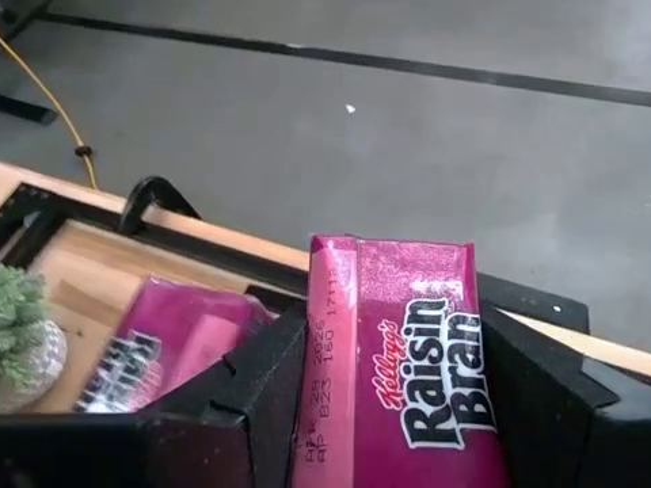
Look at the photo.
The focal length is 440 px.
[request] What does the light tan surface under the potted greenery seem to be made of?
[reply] It seems to be made of wood.
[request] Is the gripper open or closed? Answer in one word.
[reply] Closed
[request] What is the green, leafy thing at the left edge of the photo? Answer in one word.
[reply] Plant
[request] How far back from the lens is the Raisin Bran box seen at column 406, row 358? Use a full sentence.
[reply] Measured from the camera, the Raisin Bran box seen at column 406, row 358 is 0.09 m away.
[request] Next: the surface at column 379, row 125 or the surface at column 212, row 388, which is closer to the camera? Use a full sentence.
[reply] In this photo, of the surface at column 379, row 125 and the surface at column 212, row 388, the one closer to the camera is the surface at column 212, row 388.
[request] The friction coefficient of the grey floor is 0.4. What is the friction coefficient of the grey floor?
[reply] The friction coefficient of the grey floor is 0.4.
